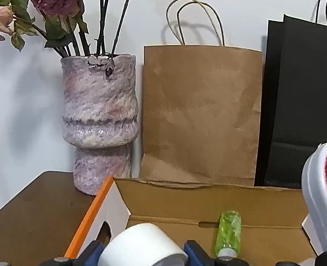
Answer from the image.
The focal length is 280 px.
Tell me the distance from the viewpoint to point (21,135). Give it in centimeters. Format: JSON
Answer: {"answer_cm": 58.8}
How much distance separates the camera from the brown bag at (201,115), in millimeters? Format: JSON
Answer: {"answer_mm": 458}
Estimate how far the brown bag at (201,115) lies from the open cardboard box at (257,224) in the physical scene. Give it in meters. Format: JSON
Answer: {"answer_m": 0.196}
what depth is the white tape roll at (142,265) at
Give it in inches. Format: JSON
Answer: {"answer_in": 4.4}
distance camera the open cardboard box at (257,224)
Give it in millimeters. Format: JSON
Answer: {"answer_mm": 396}
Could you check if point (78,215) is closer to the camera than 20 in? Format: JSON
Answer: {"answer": true}
